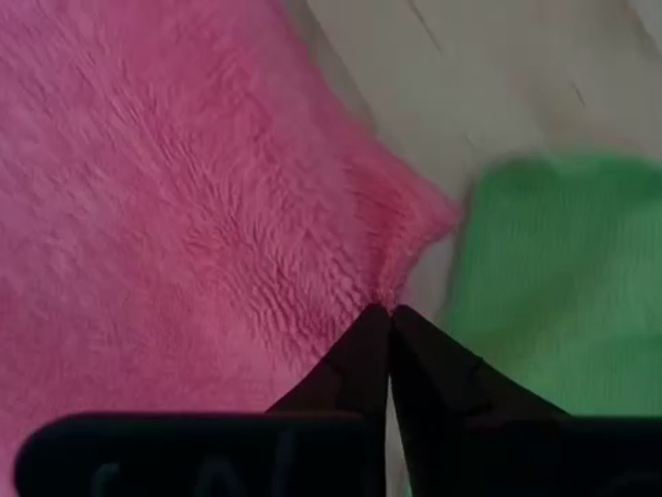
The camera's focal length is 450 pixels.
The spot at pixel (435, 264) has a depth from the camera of 14 cm.
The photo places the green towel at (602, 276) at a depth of 12 cm.
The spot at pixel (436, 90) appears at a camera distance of 14 cm.
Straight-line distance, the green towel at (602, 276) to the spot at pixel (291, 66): 11 cm.
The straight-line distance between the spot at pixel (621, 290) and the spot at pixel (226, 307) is 11 cm.
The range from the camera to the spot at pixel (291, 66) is 14 cm.
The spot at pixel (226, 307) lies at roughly 14 cm from the camera.
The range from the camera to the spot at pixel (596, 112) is 14 cm.
